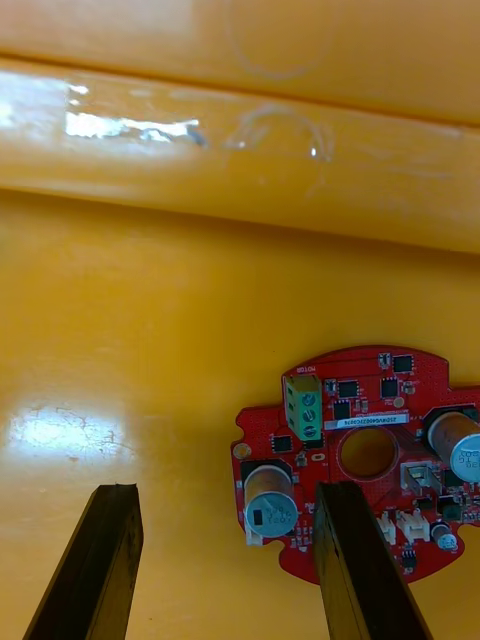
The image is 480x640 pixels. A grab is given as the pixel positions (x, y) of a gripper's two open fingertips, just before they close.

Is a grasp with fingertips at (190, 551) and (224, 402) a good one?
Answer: No

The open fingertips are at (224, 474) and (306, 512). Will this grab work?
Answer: Yes

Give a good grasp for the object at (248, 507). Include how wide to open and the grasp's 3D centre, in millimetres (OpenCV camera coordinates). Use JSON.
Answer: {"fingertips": [[212, 495], [328, 483]], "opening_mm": 38, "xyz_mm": [13, 59, 129]}

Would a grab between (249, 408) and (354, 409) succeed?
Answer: Yes

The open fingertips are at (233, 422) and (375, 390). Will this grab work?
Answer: Yes

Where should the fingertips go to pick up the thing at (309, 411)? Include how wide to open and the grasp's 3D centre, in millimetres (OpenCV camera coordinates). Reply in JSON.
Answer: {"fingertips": [[252, 402], [351, 403]], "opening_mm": 31, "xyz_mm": [23, 30, 124]}

